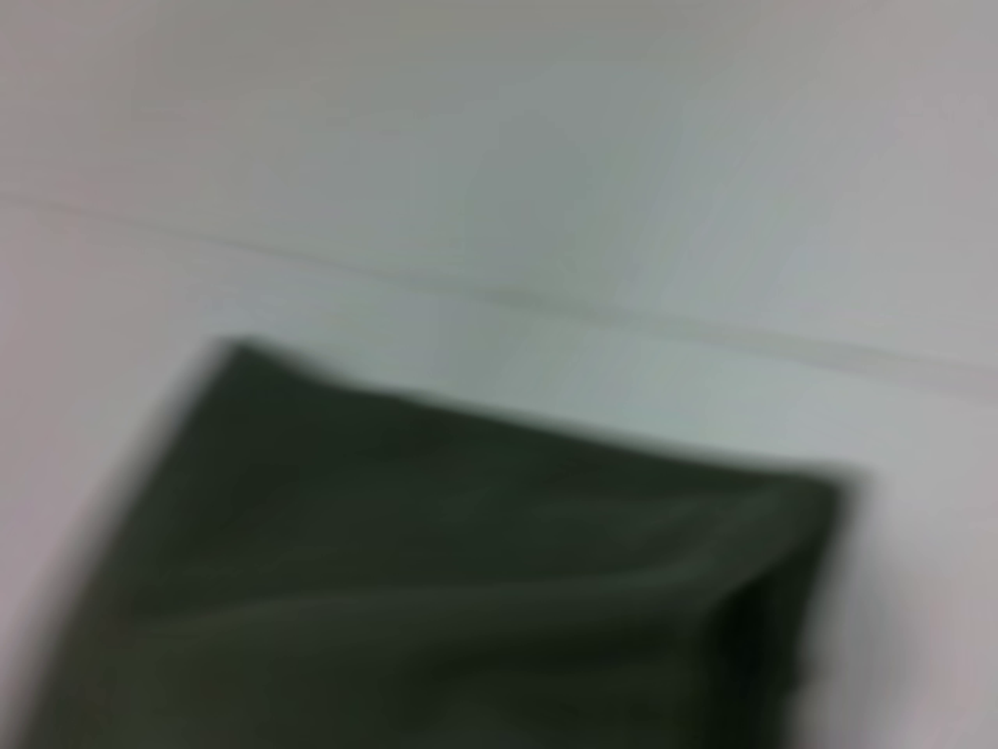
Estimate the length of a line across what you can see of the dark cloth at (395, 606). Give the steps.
Real size ~ 24.7 cm
Endpoints: (114, 541), (790, 698)
Size in the image = sqrt((790 - 114)**2 + (698 - 541)**2) = 694 px
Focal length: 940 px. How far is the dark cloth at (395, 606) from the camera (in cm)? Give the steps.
Distance = focal length * real size / size in the image = 940 * 24.7 / 694 = 33.5 cm
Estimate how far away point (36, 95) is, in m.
0.557
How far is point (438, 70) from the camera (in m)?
0.505
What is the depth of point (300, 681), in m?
0.310
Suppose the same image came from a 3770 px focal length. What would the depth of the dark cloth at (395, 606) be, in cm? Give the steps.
Distance = focal length * real size / size in the image = 3770 * 24.7 / 694 = 134.2 cm
